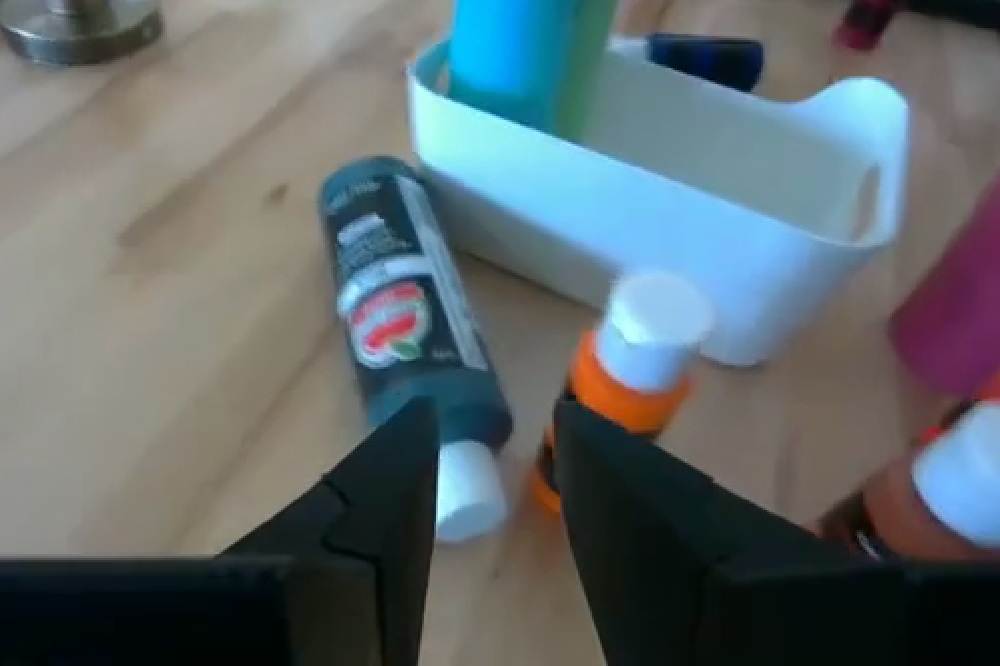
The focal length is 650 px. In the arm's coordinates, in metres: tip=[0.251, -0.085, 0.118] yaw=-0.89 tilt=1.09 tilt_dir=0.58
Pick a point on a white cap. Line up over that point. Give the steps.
White cap: at (993, 469)
Where the gripper would land: (403, 635)
Offset right in the picture ≈ 0.116 m
Offset up in the picture ≈ 0.009 m
Picture right, in the arm's axes = (cos(yaw), sin(yaw)) = (cos(-0.89), sin(-0.89)) = (0.629, -0.777)
Picture up, in the arm's axes = (-sin(yaw), cos(yaw)) = (0.777, 0.629)
Move = offset right × picture right + offset up × picture up = 0.116 × (0.629, -0.777) + 0.009 × (0.777, 0.629) = (0.080, -0.084) m
Target = tip + move = (0.251, -0.085) + (0.080, -0.084) = (0.331, -0.169) m
Distance to move = √(0.080² + (-0.084)²) = 0.116 m
Lined up to begin with (within 0.02 m)? 0.116 ≥ 0.02, so no
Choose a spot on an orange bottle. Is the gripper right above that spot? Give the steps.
Orange bottle: at (628, 369)
Where the gripper would land: (403, 635)
Offset right in the picture ≈ 0.047 m
Offset up in the picture ≈ 0.043 m
Picture right, in the arm's axes = (cos(yaw), sin(yaw)) = (cos(-0.89), sin(-0.89)) = (0.629, -0.777)
Picture up, in the arm's axes = (-sin(yaw), cos(yaw)) = (0.777, 0.629)
Move = offset right × picture right + offset up × picture up = 0.047 × (0.629, -0.777) + 0.043 × (0.777, 0.629) = (0.063, -0.009) m
Target = tip + move = (0.251, -0.085) + (0.063, -0.009) = (0.314, -0.094) m
Distance to move = √(0.063² + (-0.009)²) = 0.064 m
Lined up (within 0.02 m)? 0.064 ≥ 0.02, so no
